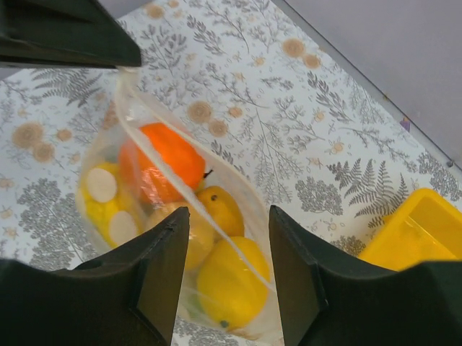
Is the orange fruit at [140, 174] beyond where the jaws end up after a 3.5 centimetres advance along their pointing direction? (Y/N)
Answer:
Y.
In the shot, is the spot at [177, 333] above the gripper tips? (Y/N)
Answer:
N.
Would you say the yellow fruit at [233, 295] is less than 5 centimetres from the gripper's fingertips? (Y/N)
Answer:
N.
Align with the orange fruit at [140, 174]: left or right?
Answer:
Left.
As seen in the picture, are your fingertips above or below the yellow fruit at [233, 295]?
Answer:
Above.
